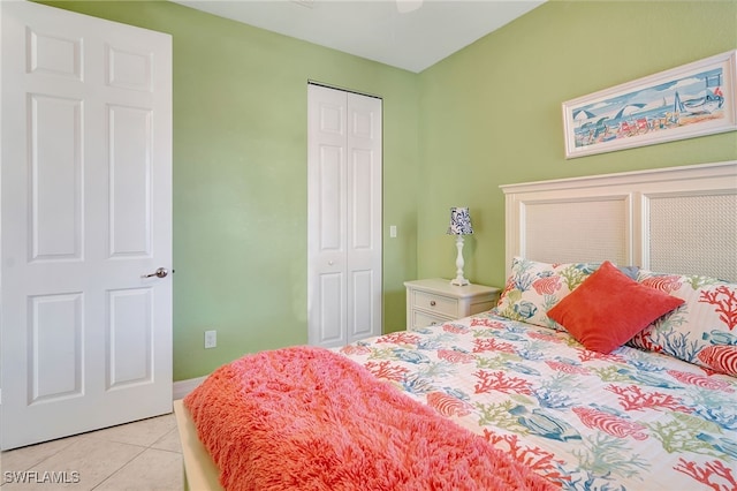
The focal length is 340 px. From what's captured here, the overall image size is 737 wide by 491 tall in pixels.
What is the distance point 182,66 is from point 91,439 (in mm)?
2346

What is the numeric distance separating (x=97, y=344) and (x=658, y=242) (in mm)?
3096

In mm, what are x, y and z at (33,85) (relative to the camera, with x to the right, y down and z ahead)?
(-1746, -833, 1783)

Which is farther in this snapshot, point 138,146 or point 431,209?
point 431,209

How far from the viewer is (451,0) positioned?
2285 millimetres

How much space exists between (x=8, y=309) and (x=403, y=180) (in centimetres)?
288

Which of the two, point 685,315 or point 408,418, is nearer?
point 408,418

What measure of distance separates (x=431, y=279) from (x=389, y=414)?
89.5 inches

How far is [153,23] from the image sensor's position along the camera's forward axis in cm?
225

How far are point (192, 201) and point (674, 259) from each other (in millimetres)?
2858

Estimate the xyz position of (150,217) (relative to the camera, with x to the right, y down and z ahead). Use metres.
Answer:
(-1.33, -0.17, 2.08)

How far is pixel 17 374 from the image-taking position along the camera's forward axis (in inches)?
69.4

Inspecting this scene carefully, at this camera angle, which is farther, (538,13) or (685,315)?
(538,13)

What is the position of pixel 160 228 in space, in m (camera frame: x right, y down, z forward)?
(-1.28, -0.10, 2.10)

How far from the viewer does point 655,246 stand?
5.82 ft

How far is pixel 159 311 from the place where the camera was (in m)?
2.11

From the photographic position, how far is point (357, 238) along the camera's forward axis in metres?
3.11

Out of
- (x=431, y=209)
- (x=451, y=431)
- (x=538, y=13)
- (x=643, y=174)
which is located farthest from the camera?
(x=431, y=209)

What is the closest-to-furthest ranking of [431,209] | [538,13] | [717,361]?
[717,361] → [538,13] → [431,209]

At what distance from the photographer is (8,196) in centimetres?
174

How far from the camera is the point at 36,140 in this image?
5.90 feet

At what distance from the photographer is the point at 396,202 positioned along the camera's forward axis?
10.9 ft

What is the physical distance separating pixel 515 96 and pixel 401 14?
3.33ft
